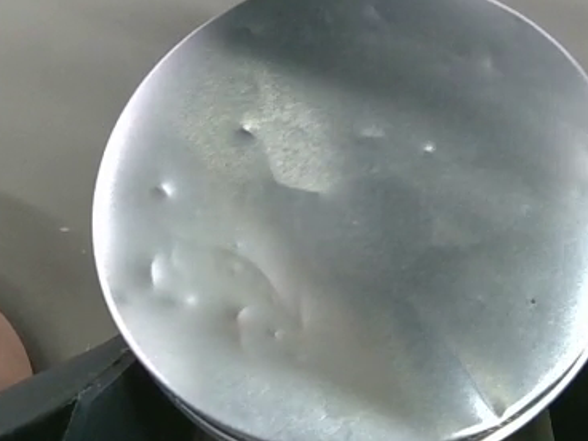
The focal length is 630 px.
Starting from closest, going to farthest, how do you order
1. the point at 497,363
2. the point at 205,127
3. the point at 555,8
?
1. the point at 497,363
2. the point at 205,127
3. the point at 555,8

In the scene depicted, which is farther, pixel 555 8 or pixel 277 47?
pixel 555 8

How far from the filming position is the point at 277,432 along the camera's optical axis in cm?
7.9

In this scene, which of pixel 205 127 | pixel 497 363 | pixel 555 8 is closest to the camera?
pixel 497 363

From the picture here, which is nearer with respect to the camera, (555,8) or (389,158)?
(389,158)

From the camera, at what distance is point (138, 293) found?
90mm

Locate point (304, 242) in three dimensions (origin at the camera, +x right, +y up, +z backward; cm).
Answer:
(0.2, -0.3, -8.9)

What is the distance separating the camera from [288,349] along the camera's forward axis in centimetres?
8.3

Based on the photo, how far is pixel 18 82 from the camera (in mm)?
193

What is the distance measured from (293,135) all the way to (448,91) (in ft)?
0.08

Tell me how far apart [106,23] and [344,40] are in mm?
120

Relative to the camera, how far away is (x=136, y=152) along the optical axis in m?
0.10

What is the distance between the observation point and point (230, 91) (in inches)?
4.01

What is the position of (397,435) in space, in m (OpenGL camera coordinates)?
(0.013, -0.027, -0.076)

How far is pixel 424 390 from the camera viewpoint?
78mm

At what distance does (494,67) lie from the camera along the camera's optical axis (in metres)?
0.10

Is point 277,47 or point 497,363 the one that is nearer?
point 497,363

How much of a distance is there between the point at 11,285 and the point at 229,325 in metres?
0.10

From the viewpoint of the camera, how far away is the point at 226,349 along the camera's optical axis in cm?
8.4

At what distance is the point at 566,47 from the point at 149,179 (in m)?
0.14

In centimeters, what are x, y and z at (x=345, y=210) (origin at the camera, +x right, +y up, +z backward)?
(0.8, 0.1, -9.0)

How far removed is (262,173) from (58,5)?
143 millimetres
